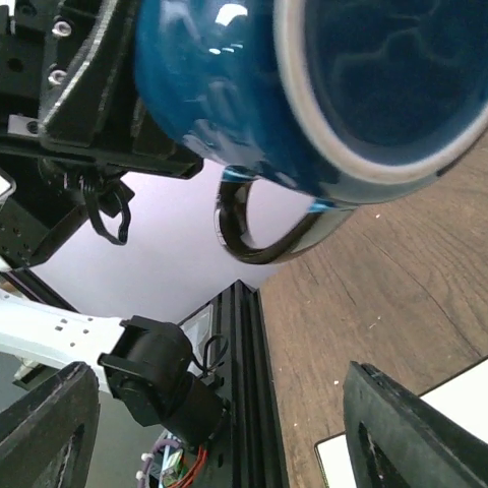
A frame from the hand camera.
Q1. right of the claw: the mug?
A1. Yes

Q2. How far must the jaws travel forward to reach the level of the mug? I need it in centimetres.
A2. 1.4 cm

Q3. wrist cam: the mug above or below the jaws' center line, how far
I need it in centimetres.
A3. 6.4 cm up

